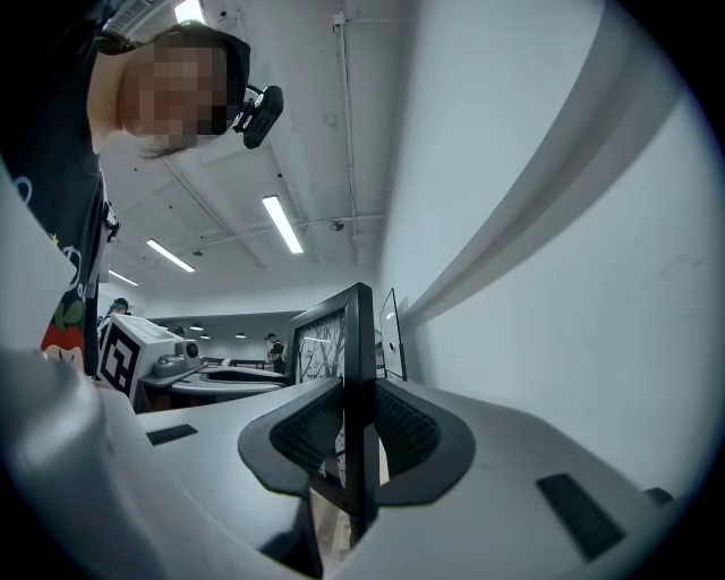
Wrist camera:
(1) What's the z-distance of the point at (487, 258) from the camera? Reply in plain English.
Solution: It's 72 centimetres away.
(2) Looking at this photo, what's the depth of the point at (414, 244)? Reply in plain English.
Solution: Around 134 centimetres.
(3) Can you tell how far the point at (312, 222) is from the camera? Reply in plain English.
Solution: 235 centimetres from the camera.
(4) What distance is there between the point at (297, 275) and the point at (487, 258)? Reply in plain English.
Solution: 356 centimetres or so.
(5) Looking at this photo, what's the depth of the point at (297, 275)? Reply in plain English.
Solution: Maybe 364 centimetres.
